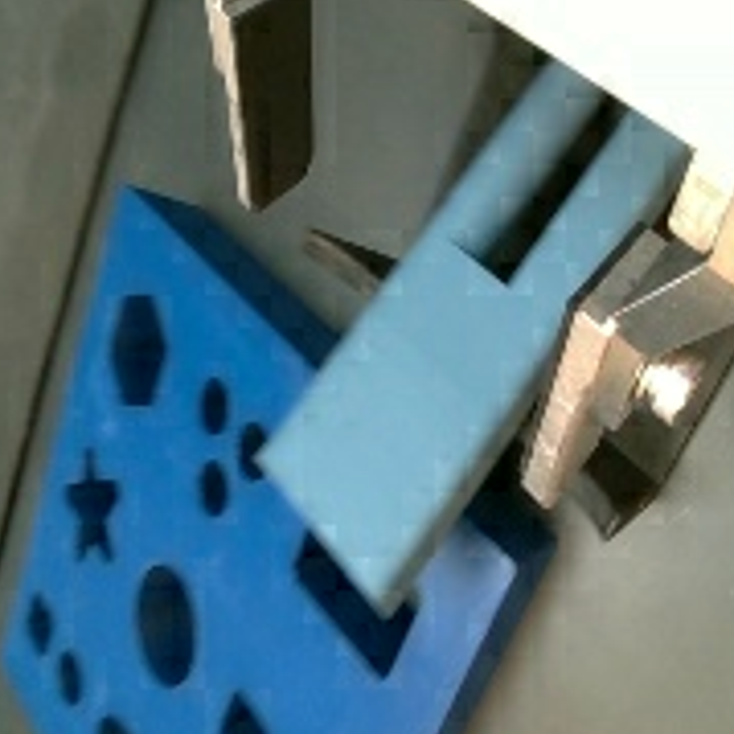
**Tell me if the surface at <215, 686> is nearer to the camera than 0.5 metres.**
Yes

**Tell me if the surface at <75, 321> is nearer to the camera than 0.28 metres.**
No

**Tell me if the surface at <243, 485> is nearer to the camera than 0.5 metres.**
Yes

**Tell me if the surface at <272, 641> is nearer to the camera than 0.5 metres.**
Yes

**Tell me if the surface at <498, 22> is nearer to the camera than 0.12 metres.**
No

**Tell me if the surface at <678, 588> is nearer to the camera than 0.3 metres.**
Yes

